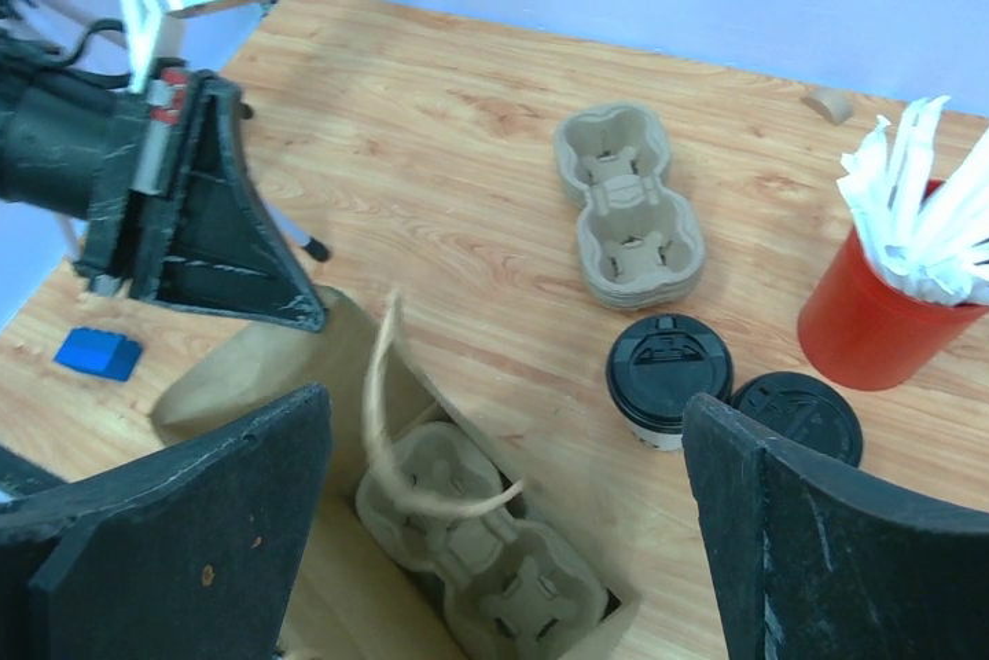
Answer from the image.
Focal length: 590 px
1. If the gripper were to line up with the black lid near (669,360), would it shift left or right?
right
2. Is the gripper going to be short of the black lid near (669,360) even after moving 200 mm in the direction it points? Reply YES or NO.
NO
